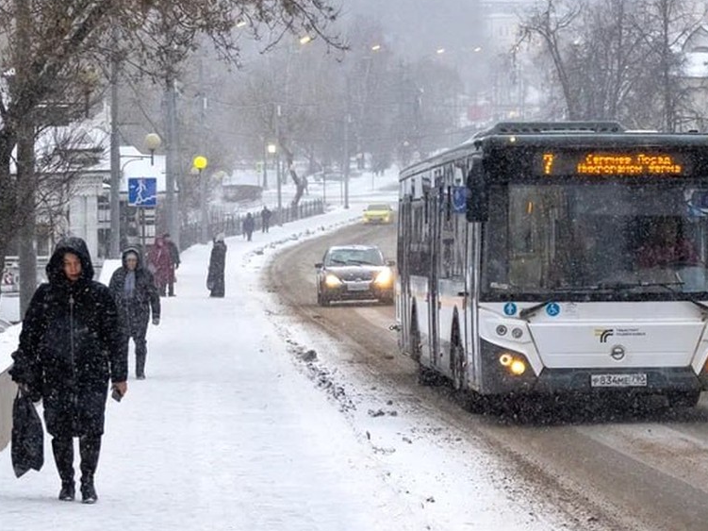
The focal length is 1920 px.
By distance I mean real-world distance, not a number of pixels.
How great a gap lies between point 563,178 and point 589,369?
5.94 ft

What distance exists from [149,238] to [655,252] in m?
32.2

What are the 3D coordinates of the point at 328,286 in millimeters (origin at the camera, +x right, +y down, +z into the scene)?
(-616, 502, 46445)

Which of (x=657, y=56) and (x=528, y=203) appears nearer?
(x=528, y=203)

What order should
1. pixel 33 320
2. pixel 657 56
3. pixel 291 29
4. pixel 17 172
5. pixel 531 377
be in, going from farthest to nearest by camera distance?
1. pixel 657 56
2. pixel 17 172
3. pixel 291 29
4. pixel 531 377
5. pixel 33 320

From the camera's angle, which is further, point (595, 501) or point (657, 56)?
point (657, 56)

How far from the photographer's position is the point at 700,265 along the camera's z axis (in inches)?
710

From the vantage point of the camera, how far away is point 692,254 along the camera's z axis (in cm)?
1805

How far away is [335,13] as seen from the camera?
68.6 feet

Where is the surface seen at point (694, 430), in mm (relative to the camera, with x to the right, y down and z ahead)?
(3098, 1502, 17416)

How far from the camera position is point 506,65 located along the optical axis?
7578cm

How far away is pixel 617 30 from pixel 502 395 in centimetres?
4952

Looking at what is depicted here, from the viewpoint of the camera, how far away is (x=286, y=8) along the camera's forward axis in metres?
21.0

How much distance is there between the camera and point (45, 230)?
118ft

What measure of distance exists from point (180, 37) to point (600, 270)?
6.37 metres

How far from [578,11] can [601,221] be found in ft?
182

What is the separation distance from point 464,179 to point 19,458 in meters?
7.71

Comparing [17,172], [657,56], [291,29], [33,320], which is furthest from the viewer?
[657,56]

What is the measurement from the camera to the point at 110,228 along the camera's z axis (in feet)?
146

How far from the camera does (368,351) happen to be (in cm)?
3023

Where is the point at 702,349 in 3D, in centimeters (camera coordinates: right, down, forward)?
(329, 79, 1804)

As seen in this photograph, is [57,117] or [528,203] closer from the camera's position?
[528,203]

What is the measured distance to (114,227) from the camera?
43657 millimetres
